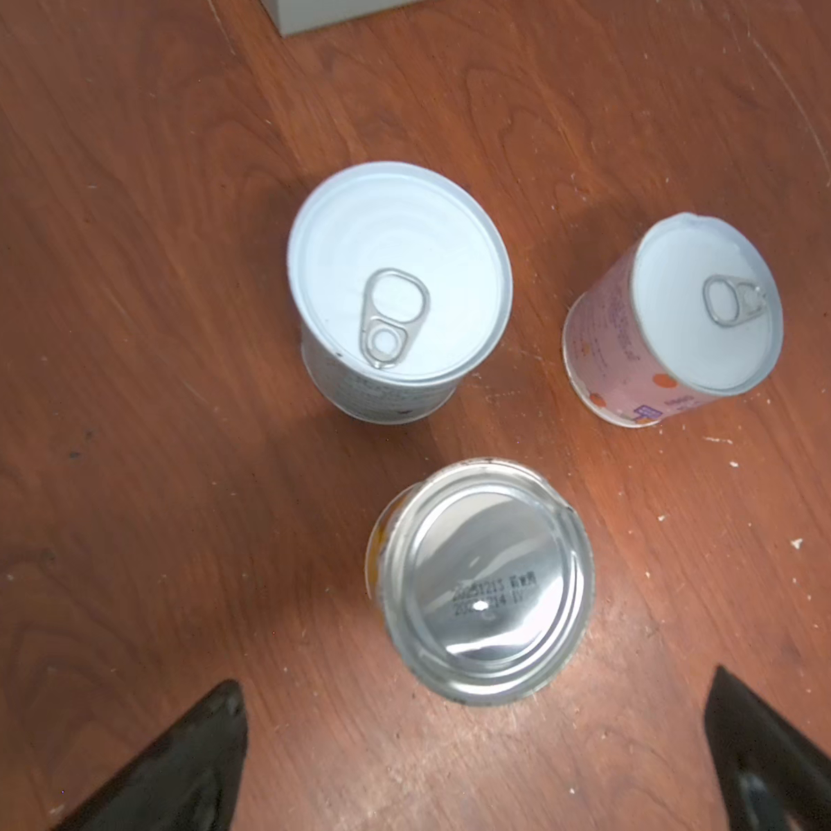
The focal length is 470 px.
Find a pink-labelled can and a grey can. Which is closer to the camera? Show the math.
Pink-labelled can: at (672, 333), depth ≈ 18.7 cm
Grey can: at (478, 555), depth ≈ 13.6 cm
Depths: 13.6 < 18.7
Closer: grey can
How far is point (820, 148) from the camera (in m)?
0.33
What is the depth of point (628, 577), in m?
0.23
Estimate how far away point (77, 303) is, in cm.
18.4
